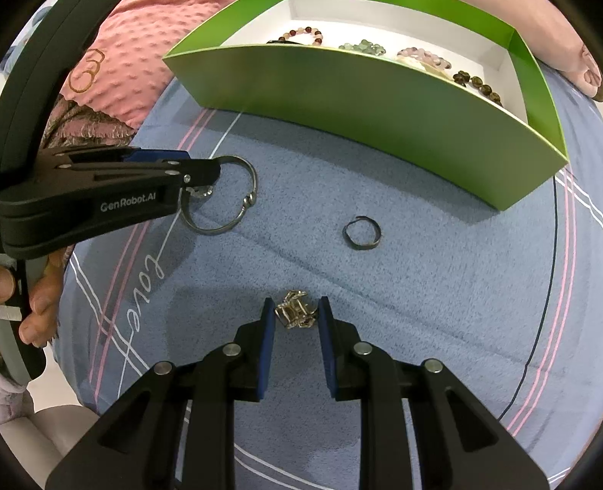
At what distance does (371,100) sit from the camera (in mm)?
103

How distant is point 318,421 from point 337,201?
137 mm

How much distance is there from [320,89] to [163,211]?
10.5 centimetres

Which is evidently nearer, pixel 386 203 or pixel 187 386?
pixel 187 386

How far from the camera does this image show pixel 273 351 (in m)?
0.13

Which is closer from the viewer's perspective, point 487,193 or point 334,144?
point 487,193

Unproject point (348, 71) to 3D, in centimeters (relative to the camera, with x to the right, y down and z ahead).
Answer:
(2.3, -8.4, 8.9)

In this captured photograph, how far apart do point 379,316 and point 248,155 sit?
0.14 meters

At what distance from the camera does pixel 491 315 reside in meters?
0.11

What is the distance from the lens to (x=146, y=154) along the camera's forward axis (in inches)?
5.13

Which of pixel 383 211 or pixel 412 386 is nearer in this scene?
pixel 412 386

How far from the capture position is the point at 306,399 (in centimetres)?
11.7

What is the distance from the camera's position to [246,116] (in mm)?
172

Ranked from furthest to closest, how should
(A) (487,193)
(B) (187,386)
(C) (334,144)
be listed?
(C) (334,144) → (A) (487,193) → (B) (187,386)

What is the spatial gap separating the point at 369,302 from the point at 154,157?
173 millimetres

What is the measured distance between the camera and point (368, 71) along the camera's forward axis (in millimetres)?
84

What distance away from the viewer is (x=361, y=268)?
0.13 metres

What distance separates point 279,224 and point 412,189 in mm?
87

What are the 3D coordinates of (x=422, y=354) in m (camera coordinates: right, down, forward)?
(0.069, 0.062, 0.111)

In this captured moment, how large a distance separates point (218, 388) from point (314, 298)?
8.1cm

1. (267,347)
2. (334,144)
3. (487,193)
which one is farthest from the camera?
(334,144)

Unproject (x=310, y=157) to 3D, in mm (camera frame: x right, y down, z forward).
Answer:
(6, -59, 151)

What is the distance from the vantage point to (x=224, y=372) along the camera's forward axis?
65mm
